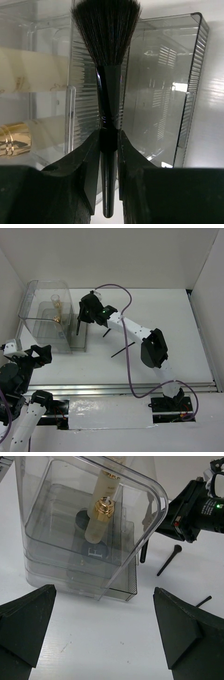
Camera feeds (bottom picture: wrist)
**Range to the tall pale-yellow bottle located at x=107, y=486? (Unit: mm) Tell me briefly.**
Maybe 348 mm.

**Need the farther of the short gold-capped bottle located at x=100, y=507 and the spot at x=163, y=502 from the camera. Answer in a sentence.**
The short gold-capped bottle located at x=100, y=507 is further.

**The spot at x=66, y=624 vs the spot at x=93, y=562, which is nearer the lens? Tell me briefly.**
The spot at x=93, y=562.

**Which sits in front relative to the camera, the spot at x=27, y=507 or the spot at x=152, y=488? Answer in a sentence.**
That would be the spot at x=152, y=488.

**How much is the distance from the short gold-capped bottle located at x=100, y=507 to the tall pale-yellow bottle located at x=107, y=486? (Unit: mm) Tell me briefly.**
~48 mm

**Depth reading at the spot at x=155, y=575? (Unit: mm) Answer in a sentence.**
I'd say 549 mm.

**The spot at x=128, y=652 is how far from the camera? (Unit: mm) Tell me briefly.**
Roughly 404 mm.

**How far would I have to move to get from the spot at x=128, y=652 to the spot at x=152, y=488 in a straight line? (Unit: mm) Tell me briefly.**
Close to 345 mm.

